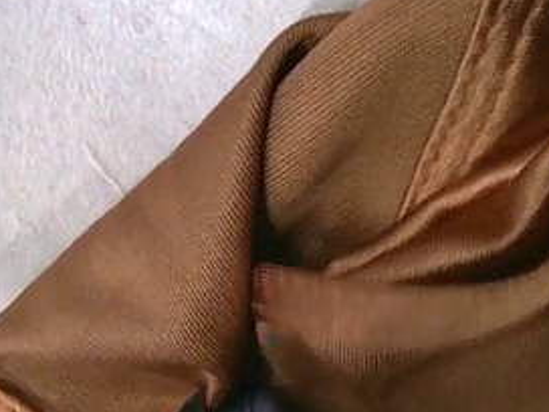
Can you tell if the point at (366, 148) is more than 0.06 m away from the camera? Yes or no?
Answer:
Yes
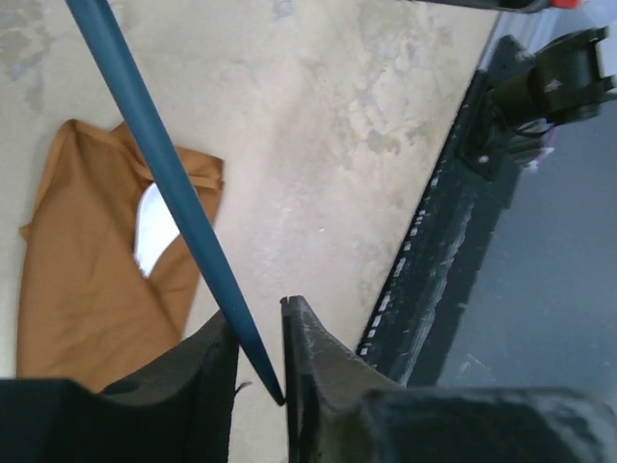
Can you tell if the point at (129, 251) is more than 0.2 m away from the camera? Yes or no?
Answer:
Yes
